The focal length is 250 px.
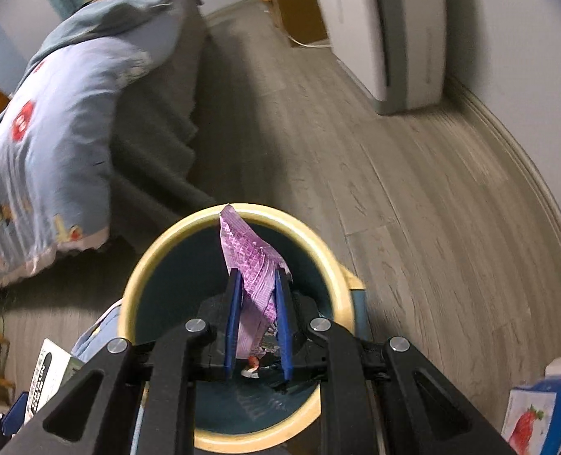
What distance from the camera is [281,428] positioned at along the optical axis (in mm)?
160

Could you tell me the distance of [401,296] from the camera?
42.5 centimetres

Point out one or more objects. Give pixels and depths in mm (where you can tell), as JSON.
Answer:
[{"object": "medicine box", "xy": [46, 380]}, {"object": "crumpled pink wrapper", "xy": [249, 260], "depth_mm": 113}]

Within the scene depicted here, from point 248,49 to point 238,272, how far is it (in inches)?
55.20

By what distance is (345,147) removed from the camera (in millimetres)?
618

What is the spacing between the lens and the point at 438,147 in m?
0.54

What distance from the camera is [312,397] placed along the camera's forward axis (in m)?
0.17

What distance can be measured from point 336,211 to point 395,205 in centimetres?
13.2

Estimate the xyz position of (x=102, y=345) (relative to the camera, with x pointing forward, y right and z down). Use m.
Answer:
(0.264, -0.245, 0.172)

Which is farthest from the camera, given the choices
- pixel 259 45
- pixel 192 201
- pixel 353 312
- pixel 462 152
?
pixel 259 45

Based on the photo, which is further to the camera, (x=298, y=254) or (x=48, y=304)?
(x=48, y=304)

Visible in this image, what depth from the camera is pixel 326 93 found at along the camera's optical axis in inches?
29.25

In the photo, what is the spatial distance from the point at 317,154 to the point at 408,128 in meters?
0.27

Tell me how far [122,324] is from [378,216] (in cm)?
49.5

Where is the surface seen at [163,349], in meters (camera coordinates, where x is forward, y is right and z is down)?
(0.064, -0.034, 0.037)

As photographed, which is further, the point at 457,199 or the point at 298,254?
the point at 457,199

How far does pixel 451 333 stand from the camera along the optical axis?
36.0 cm

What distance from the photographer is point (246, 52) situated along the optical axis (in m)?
1.10
